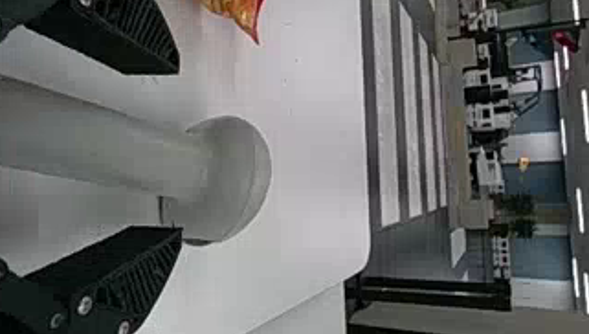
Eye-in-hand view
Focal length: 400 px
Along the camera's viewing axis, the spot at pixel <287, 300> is 0.37 m out.
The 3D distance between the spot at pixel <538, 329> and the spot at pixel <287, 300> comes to 2.38 m.
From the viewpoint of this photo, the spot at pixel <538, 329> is 2.16 m away.
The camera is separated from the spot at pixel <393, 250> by 3.35 m.
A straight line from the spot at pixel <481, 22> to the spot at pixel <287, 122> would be 9.34 m long.
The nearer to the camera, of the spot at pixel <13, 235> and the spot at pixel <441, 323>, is the spot at pixel <13, 235>.
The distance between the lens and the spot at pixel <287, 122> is 0.38 m.
